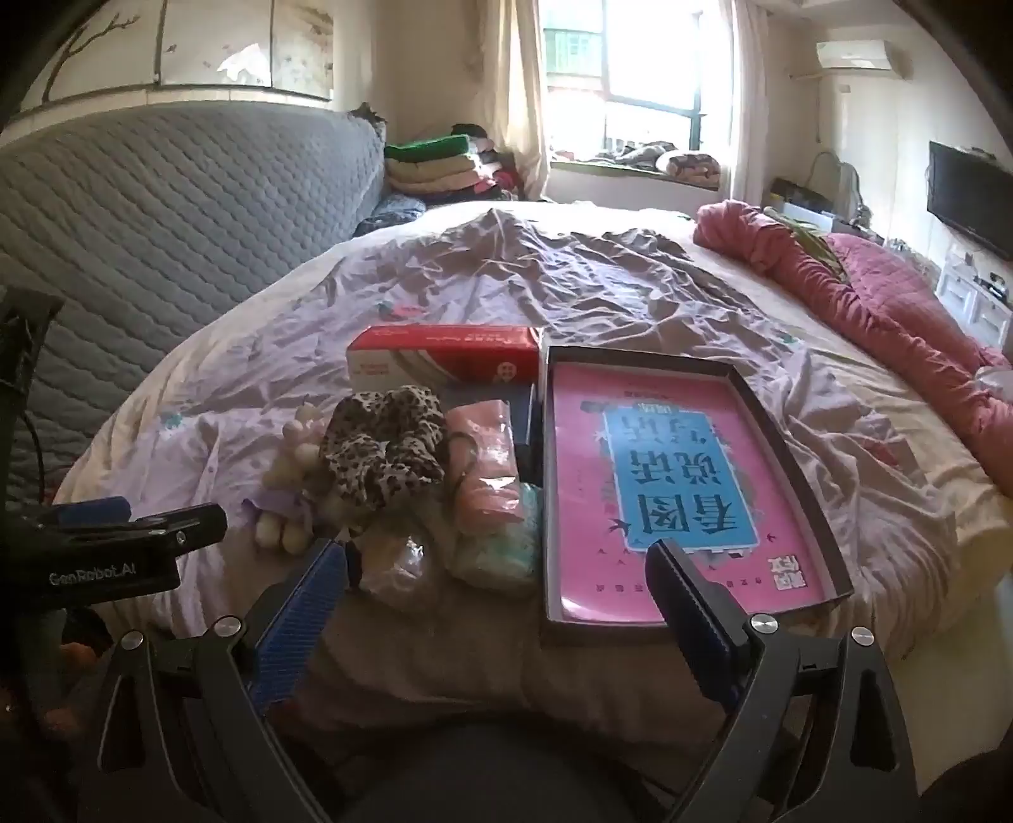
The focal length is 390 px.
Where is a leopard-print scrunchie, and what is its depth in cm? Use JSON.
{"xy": [371, 473], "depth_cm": 21.2}
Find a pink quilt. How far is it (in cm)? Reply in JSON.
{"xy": [729, 226], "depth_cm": 92.8}
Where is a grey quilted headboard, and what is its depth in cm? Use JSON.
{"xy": [233, 173], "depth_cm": 61.5}
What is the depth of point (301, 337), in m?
0.518
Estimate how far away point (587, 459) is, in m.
0.319
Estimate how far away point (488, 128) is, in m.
2.120
